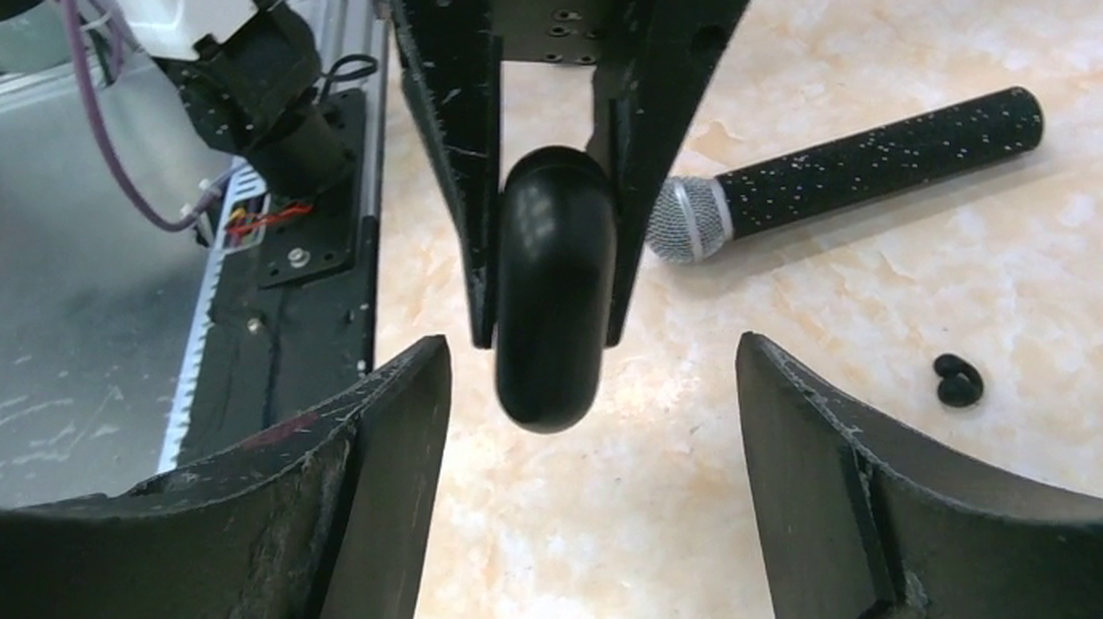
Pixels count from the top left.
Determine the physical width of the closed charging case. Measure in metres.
0.024 m.
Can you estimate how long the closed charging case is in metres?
0.062 m.
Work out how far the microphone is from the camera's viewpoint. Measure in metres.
0.388 m.
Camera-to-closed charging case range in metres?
0.138 m.
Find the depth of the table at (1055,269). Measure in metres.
0.361 m.
